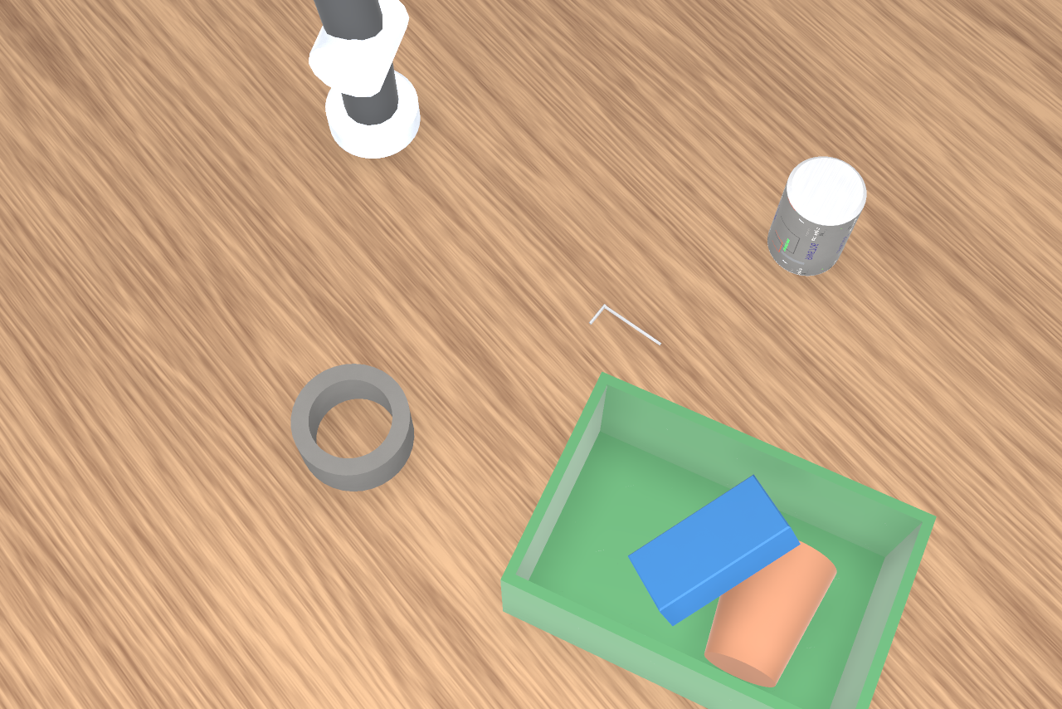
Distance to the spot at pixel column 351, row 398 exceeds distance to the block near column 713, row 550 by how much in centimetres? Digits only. 16.5
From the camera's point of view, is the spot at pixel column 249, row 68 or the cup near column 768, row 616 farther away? spot at pixel column 249, row 68
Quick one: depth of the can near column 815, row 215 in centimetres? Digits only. 115.5
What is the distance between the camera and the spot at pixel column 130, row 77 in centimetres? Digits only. 134.4
